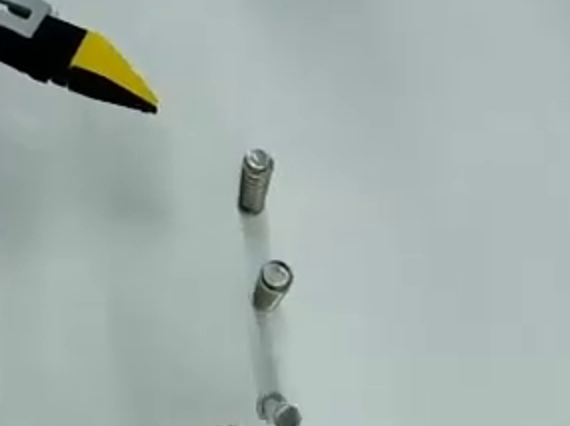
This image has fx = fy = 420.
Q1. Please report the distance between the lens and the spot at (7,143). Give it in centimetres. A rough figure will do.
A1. The spot at (7,143) sits about 25 cm away.

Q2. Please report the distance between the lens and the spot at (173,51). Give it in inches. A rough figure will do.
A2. Around 12 in.

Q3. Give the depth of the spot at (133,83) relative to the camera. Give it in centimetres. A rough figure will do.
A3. I'd estimate 18 cm.

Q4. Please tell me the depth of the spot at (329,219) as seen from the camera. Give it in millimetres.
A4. 262 mm from the camera.

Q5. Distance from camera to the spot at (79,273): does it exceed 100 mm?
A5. yes

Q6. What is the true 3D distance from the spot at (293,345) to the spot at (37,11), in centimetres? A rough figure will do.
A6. My estimate is 22 cm.

